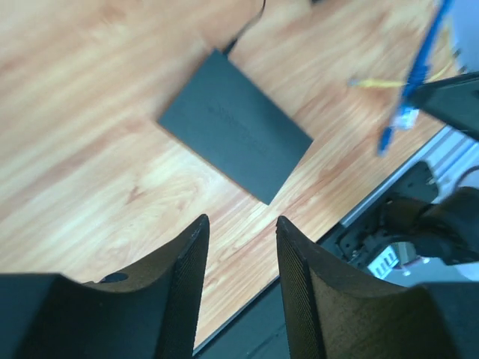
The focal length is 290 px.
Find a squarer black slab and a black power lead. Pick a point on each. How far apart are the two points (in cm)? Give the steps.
Squarer black slab: at (221, 116), depth ≈ 31.5 cm
Black power lead: at (228, 48), depth ≈ 32.2 cm
Difference across the image ≈ 7.7 cm
Depth difference = 32.2 - 31.5 = 0.7 cm
Straight-line distance = √(difference across the image² + depth difference²) = √(7.7² + 0.7²) = 7.7 cm
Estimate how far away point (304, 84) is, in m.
0.371
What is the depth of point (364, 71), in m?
0.399
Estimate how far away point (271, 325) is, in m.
0.402
